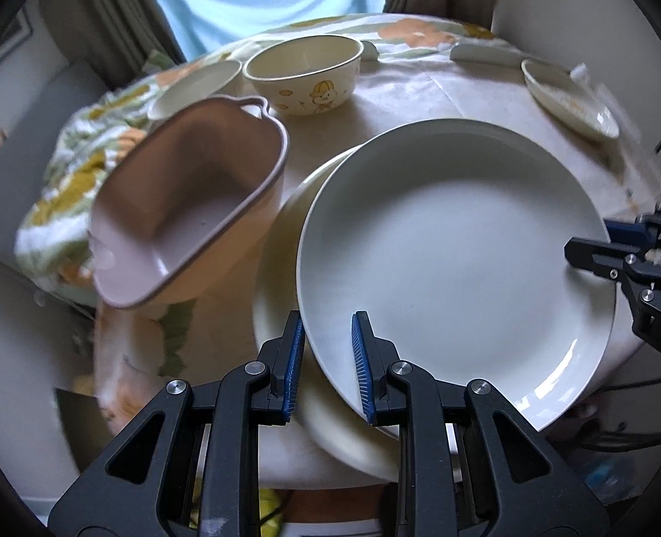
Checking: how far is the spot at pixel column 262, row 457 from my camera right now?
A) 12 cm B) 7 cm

A

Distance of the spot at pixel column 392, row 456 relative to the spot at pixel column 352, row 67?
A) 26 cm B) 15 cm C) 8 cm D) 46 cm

A

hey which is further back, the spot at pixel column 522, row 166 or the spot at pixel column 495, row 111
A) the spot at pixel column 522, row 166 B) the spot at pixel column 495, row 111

B

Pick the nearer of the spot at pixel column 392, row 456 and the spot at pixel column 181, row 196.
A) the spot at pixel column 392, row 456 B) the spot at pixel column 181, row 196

A

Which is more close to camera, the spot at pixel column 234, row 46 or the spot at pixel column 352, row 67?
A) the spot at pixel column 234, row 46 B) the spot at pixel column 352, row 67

B

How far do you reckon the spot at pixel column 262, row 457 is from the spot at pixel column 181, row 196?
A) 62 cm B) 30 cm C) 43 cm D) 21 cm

D

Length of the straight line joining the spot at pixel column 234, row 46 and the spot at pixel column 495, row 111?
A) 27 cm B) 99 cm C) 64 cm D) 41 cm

B

